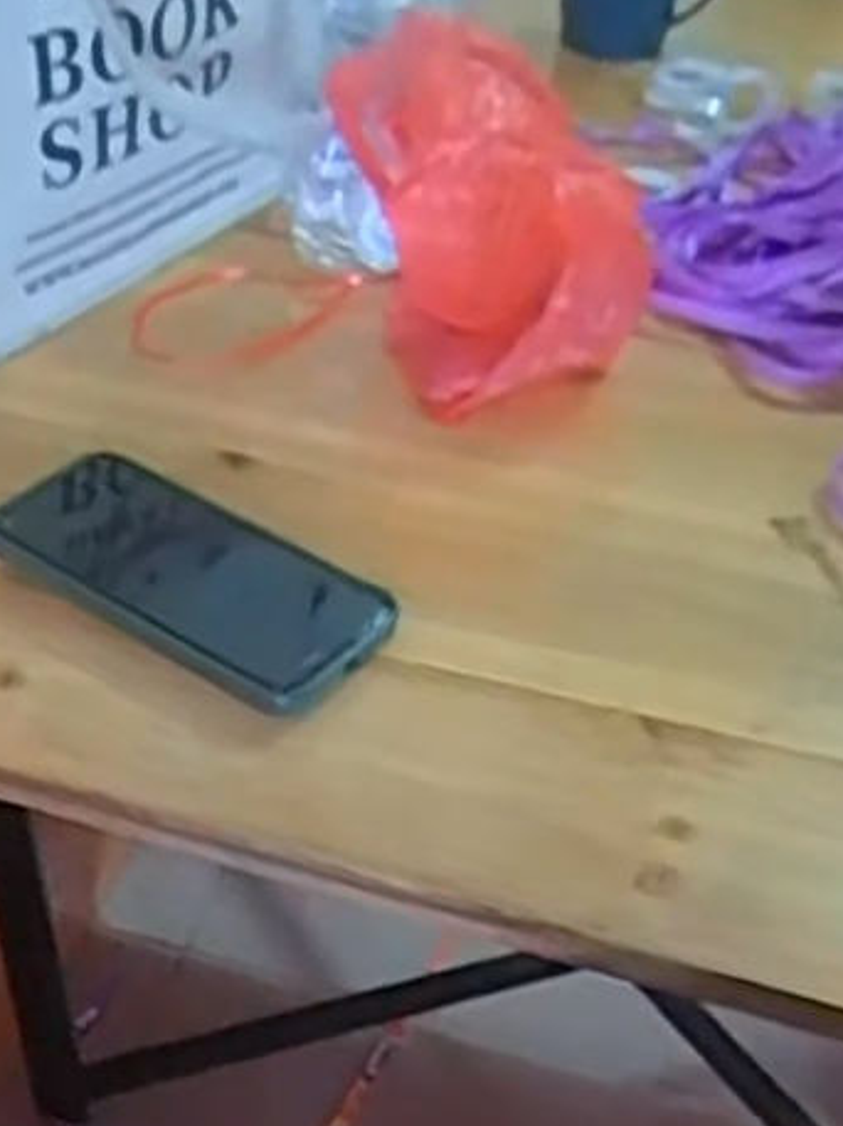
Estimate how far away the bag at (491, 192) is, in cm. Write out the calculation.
Opposite edges: (424, 13), (520, 394)
Real size ≈ 17.2 cm
Apparent size = sqrt((520 - 424)^2 + (394 - 13)^2) = 393 px
Focal length ≈ 1590 px
Distance from the camera = focal length * real size / apparent size = 1590 * 17.2 / 393 = 69.6 cm
